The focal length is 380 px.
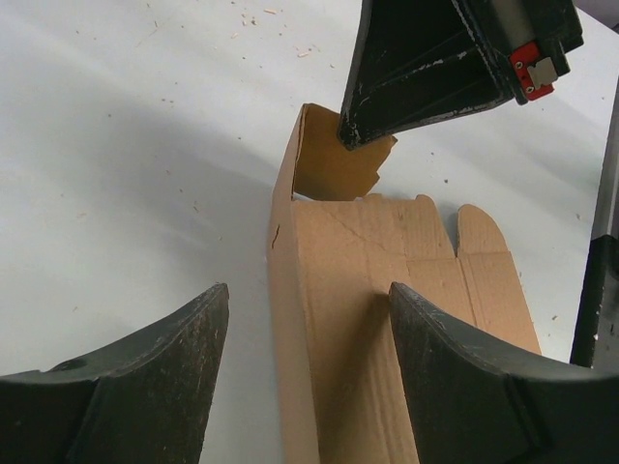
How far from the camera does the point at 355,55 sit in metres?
0.155

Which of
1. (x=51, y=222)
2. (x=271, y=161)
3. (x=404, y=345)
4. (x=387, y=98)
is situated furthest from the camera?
(x=271, y=161)

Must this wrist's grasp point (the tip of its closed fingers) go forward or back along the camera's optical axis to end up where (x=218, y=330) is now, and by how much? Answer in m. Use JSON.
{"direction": "back", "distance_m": 0.021}

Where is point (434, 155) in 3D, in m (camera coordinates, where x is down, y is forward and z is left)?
(-0.071, 0.311, -0.102)

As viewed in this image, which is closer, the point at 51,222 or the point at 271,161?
the point at 51,222

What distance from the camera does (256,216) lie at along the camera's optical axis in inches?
9.86

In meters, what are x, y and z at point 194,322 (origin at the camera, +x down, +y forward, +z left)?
(0.023, 0.104, 0.033)

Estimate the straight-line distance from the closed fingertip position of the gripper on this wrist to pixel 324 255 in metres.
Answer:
0.013

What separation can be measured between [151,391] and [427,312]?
73mm

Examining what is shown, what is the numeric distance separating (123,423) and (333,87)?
294 mm

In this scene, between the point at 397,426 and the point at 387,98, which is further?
the point at 387,98

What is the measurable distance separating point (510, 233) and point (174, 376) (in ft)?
0.955

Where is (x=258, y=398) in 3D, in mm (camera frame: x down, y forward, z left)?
(89, 211, 30)

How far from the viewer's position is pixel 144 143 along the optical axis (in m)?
0.249

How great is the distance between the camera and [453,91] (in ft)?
0.498

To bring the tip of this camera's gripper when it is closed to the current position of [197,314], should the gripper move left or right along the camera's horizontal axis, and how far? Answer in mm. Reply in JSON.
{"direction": "left", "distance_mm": 31}

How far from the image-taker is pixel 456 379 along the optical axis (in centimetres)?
7.9

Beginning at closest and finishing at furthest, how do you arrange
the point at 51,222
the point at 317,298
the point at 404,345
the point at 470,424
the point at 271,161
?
the point at 470,424
the point at 404,345
the point at 317,298
the point at 51,222
the point at 271,161

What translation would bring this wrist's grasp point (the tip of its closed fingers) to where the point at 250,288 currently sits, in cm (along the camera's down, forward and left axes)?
(1.2, 8.3, 3.6)

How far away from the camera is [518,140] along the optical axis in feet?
1.131

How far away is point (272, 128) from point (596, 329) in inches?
11.61

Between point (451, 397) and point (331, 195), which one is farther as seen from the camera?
point (331, 195)

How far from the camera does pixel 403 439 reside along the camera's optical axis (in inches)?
5.09

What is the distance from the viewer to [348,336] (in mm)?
140

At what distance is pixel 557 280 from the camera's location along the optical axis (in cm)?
30.0

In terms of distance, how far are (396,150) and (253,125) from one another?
0.115 metres
